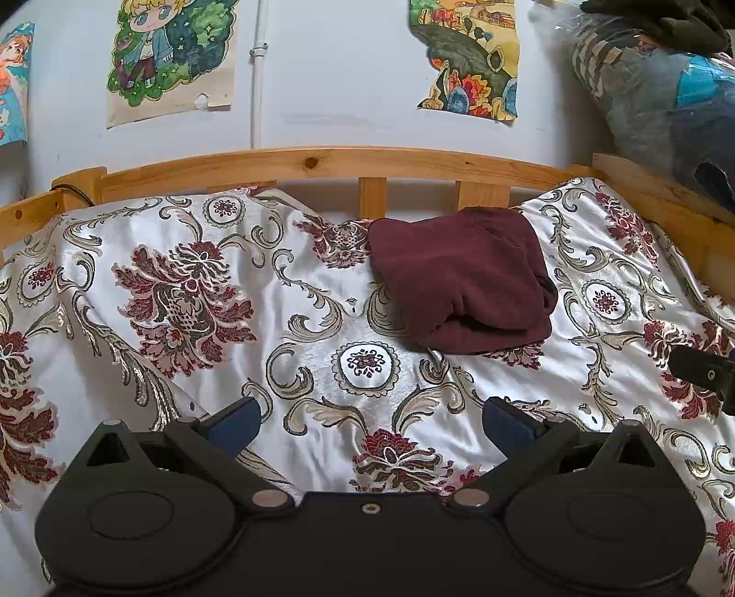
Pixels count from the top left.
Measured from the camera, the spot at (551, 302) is 0.35 m away.
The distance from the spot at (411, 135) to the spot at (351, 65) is 0.18 m.
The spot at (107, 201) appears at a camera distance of 0.43 m.
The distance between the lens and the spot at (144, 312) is 0.27 m.
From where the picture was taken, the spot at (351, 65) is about 0.51 m away.
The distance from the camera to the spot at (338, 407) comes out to 0.28 m.
